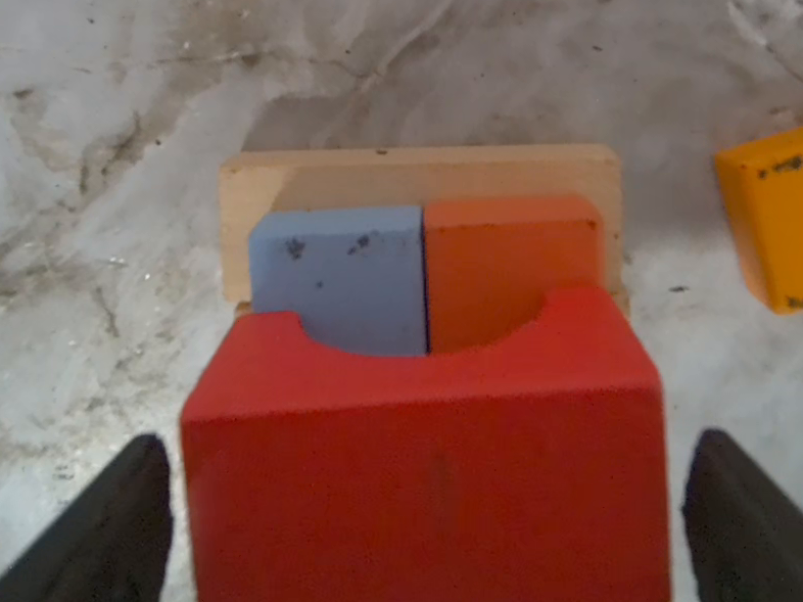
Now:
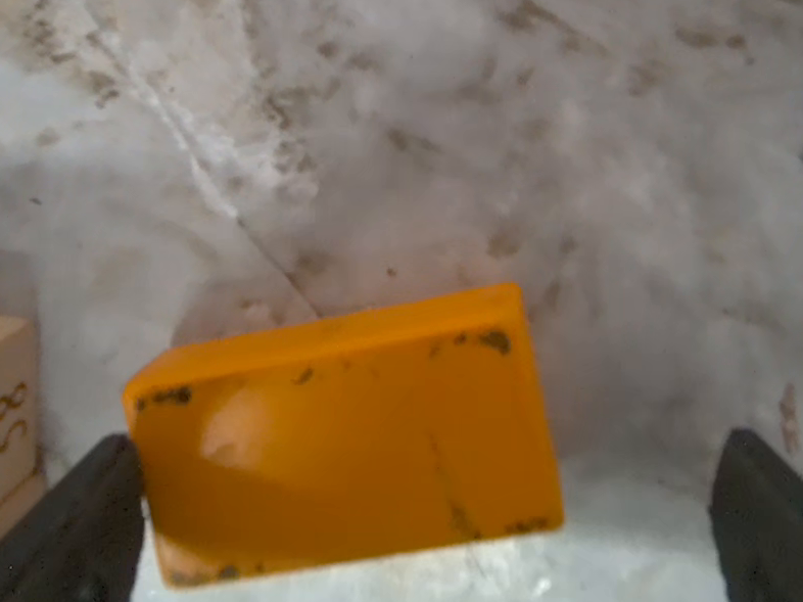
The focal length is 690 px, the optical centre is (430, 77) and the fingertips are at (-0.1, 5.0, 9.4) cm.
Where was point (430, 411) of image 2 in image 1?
out of view
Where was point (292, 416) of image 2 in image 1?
out of view
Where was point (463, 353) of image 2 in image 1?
out of view
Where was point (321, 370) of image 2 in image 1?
out of view
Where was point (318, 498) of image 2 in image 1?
out of view
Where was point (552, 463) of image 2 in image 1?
out of view
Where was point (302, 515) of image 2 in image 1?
out of view
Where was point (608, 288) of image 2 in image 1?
out of view
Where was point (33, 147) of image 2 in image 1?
[593, 5]
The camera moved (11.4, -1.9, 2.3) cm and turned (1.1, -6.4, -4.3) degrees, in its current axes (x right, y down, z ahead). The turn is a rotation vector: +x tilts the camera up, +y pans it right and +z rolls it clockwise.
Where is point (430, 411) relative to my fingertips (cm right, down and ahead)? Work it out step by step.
Match in image 1: out of view, so can't triangulate
Depth by eye ~ 9.2 cm
Right of the camera ~ 0.0 cm
Down from the camera ~ 4.2 cm
Offset = (right, down, depth) - fingertips = (0.0, 4.2, 9.2) - (-0.1, 5.0, 9.4) = (0.1, -0.8, -0.2) cm
Between the fingers? yes
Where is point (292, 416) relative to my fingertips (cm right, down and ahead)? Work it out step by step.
Match in image 1: out of view, so can't triangulate
Depth by eye ~ 9.5 cm
Right of the camera ~ -1.9 cm
Down from the camera ~ 4.4 cm
Offset = (right, down, depth) - fingertips = (-1.9, 4.4, 9.5) - (-0.1, 5.0, 9.4) = (-1.8, -0.6, 0.1) cm
Between the fingers? yes
